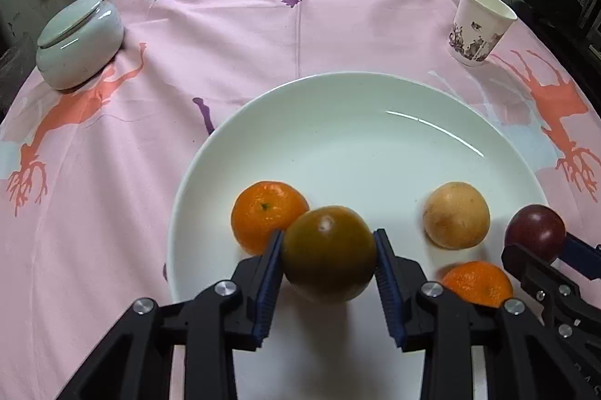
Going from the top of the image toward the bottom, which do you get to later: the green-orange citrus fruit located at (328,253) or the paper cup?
The green-orange citrus fruit.
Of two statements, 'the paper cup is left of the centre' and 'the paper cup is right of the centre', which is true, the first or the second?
The second.
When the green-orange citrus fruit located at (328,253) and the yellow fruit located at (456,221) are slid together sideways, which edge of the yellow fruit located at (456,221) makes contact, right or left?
Left.
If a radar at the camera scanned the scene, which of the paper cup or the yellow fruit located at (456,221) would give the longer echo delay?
The paper cup.
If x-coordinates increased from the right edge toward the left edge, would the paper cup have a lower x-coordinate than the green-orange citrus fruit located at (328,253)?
Yes.
